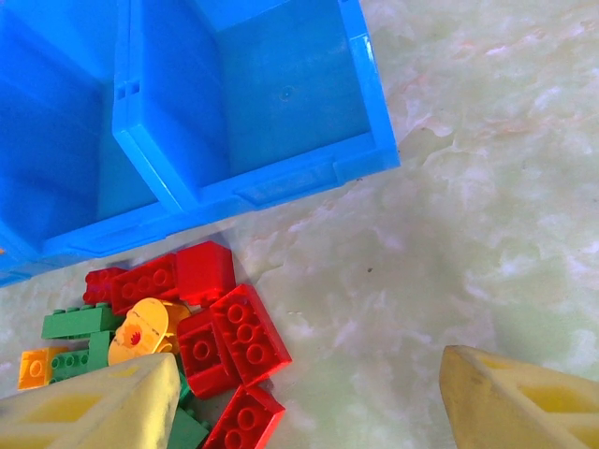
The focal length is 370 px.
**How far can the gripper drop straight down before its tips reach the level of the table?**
16.5 centimeters

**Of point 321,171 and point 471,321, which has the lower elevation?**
point 471,321

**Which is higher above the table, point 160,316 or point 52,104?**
point 52,104

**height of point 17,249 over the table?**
6.7 centimeters

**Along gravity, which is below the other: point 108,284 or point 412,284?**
point 412,284

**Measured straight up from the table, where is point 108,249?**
2.9 centimeters

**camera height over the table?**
26.0 centimeters

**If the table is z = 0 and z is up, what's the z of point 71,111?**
4.0 centimeters

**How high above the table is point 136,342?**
3.2 centimeters

